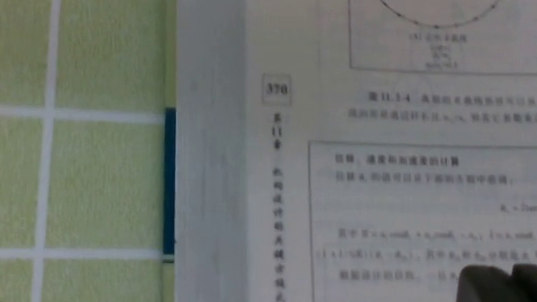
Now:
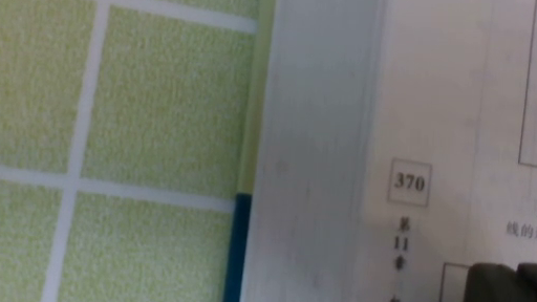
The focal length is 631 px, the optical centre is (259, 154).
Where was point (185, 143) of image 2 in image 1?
[126, 78]
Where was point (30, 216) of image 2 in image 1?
[23, 138]
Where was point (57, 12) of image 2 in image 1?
out of view
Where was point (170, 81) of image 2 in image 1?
[110, 36]
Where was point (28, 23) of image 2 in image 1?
[6, 7]
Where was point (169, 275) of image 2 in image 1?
[124, 169]
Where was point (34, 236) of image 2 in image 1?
[27, 151]
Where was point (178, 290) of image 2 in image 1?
[132, 179]
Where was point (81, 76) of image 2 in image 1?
[46, 39]
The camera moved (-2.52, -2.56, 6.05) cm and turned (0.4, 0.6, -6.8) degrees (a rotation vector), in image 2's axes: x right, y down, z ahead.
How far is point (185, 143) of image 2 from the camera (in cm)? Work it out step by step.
Match in image 1: (126, 78)
Lens distortion: small
Without the rotation = (126, 78) rotated by (-0.4, -0.6, 6.8) degrees = (129, 67)
Parallax in y = 67 − 143 = -76 px
Pixels from centre = 67 − 154 = -87 px
Depth = (focal length × move down − pixels from centre × move ahead) / parallax = (631 × (-2.56) − (-87) × 6.05) / (-76) = (-1615.36 − (-526.35)) / (-76) = -1089.01 / (-76) = 14.3 cm
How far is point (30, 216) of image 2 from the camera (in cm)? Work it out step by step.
Match in image 1: (23, 138)
Lens distortion: small
Without the rotation = (23, 138) rotated by (-0.4, -0.6, 6.8) degrees = (19, 114)
Parallax in y = 114 − 216 = -102 px
Pixels from centre = 114 − 154 = -40 px
Depth = (focal length × move down − pixels from centre × move ahead) / parallax = (631 × (-2.56) − (-40) × 6.05) / (-102) = (-1615.36 − (-242)) / (-102) = -1373.36 / (-102) = 13.5 cm
